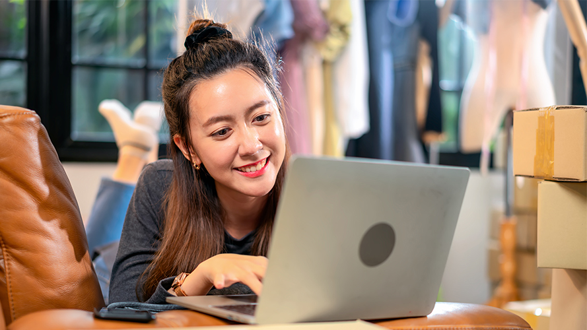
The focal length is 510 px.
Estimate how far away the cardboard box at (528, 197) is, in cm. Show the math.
Edges: (526, 177), (526, 214)
Real span ≈ 19.2 cm
Apparent span = 214 − 177 = 37 px
Distance = focal length × real span / apparent span = 510 × 19.2 / 37 = 264.6 cm
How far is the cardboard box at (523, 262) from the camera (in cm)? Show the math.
Edges: (488, 264), (551, 270)
Real span ≈ 33.0 cm
Apparent span = √((551 − 488)² + (270 − 264)²) = 63 px
Distance = focal length × real span / apparent span = 510 × 33.0 / 63 = 267.1 cm
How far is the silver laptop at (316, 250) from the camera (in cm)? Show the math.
Edges: (166, 299), (431, 312)
Real span ≈ 34.0 cm
Apparent span = √((431 − 166)² + (312 − 299)²) = 265 px
Distance = focal length × real span / apparent span = 510 × 34.0 / 265 = 65.4 cm
